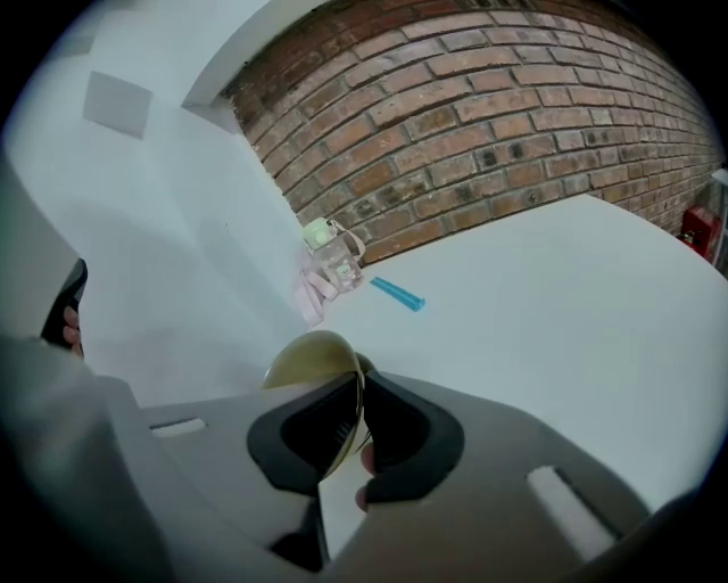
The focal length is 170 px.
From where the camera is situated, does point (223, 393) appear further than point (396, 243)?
No

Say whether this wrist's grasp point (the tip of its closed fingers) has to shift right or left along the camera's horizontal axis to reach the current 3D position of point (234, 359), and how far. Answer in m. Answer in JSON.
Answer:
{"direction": "left", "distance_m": 0.216}

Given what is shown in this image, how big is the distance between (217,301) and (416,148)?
50.4 centimetres

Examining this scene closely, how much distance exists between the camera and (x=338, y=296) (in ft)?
1.428

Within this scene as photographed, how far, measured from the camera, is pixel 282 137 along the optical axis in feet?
1.082

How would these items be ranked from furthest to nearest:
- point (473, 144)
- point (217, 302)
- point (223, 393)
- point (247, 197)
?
point (247, 197) > point (473, 144) > point (217, 302) > point (223, 393)

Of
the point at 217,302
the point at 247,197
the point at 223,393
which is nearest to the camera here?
the point at 223,393

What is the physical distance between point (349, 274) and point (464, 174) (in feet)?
1.183

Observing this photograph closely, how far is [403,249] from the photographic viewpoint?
0.458 metres

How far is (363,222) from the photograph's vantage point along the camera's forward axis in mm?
435

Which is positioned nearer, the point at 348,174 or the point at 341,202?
the point at 348,174

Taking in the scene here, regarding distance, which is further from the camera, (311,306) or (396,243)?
(396,243)

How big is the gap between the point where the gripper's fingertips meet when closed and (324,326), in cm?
26.4

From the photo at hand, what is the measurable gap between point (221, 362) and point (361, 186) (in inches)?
18.32

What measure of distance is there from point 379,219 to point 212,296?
402 mm

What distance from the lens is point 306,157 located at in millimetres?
357

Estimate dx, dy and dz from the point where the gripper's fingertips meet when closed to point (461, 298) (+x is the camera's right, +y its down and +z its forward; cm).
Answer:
(15.3, -3.7, 12.9)

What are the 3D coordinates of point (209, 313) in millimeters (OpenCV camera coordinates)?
(-261, 44, 233)

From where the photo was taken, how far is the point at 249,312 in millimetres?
294

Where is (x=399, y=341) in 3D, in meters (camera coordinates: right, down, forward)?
(0.052, 0.075, 0.234)

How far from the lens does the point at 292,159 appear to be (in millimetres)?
364

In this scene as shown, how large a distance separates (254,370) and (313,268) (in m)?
0.262

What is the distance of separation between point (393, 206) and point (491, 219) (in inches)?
10.09

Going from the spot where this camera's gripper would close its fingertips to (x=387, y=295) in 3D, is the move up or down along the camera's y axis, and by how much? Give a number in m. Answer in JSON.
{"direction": "up", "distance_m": 0.038}

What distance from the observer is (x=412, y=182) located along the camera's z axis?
1.165 ft

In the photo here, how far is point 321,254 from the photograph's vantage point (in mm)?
377

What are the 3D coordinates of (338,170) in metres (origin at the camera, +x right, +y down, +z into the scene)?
(-0.061, -0.286, 0.367)
